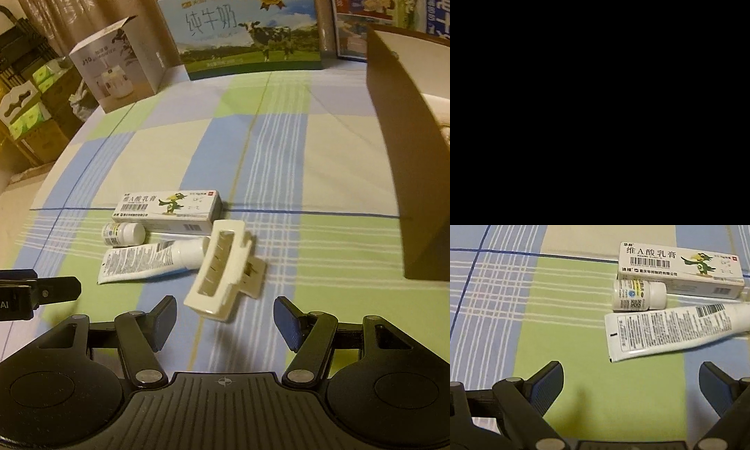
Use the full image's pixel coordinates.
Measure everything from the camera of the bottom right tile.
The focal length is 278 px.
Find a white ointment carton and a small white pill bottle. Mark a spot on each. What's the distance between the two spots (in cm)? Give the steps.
White ointment carton: at (680, 268), depth ≈ 25.9 cm
Small white pill bottle: at (637, 295), depth ≈ 24.1 cm
Offset across the image ≈ 4.9 cm
Depth offset = 25.9 - 24.1 = 1.8 cm
Straight-line distance = sqrt(offset across the image^2 + depth offset^2) = sqrt(4.9^2 + 1.8^2) = 5.2 cm
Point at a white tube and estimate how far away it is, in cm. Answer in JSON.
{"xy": [676, 329], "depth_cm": 24.4}
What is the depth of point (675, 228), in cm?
31.5
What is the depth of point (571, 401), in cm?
21.1
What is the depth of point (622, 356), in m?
0.23
